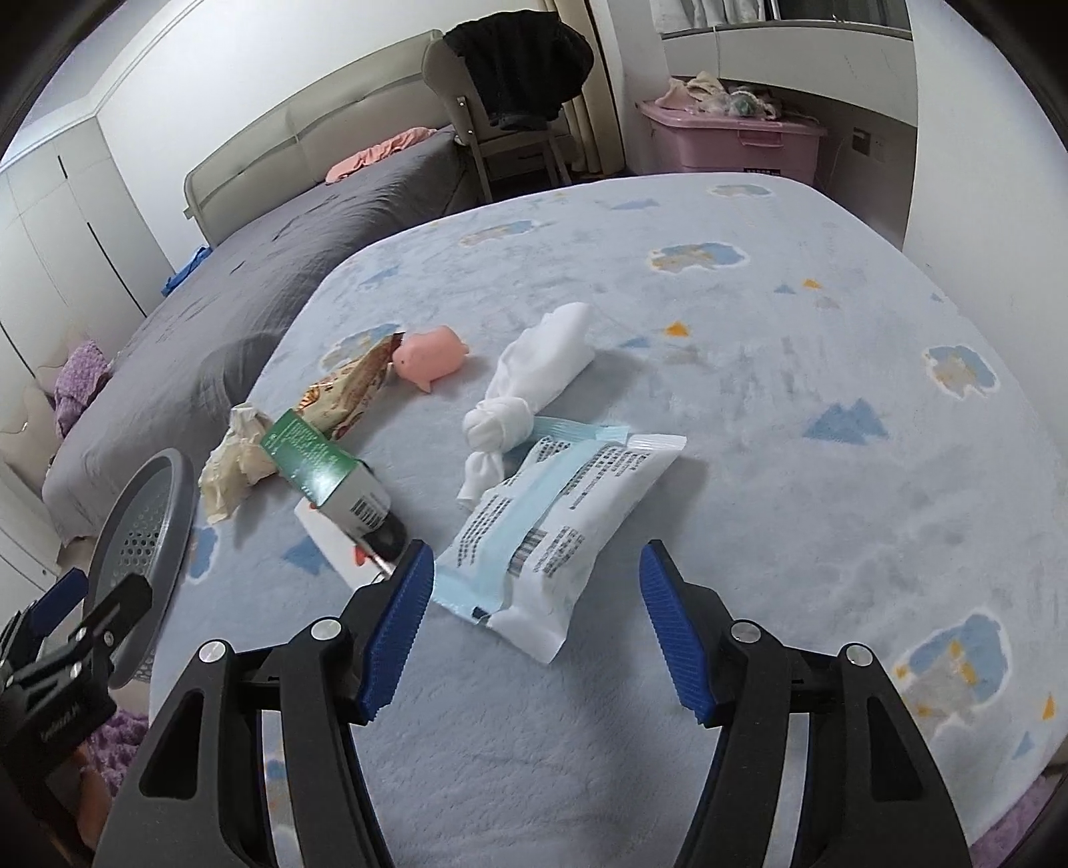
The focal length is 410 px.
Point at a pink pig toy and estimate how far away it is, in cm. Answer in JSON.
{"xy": [435, 354], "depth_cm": 24.9}
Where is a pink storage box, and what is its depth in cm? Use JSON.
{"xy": [691, 143], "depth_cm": 80.2}
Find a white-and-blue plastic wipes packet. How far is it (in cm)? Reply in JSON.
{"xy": [517, 567], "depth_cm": 14.5}
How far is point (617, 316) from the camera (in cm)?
26.5
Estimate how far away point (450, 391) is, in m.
0.259
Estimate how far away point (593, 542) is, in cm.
15.1
